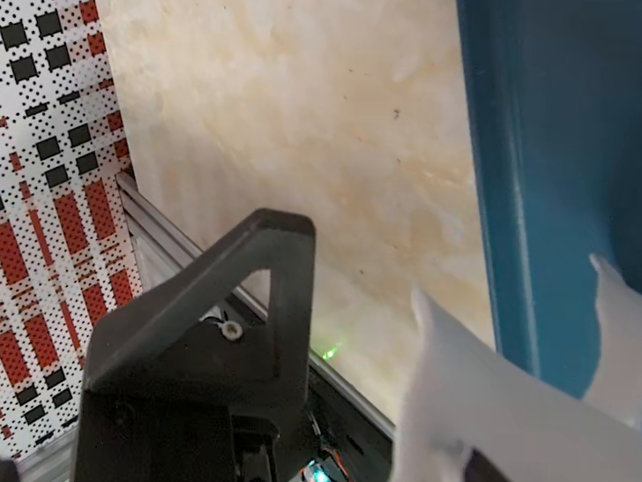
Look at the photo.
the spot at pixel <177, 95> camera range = 16.1 in
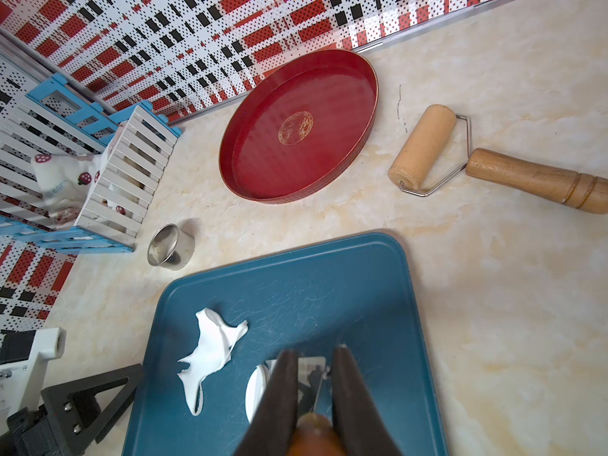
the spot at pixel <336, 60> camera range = 18.1 in
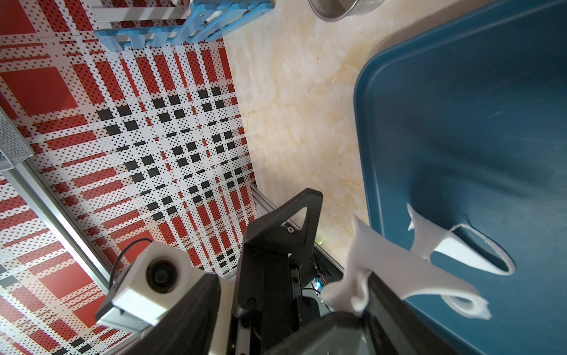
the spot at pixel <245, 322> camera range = 5.7 in
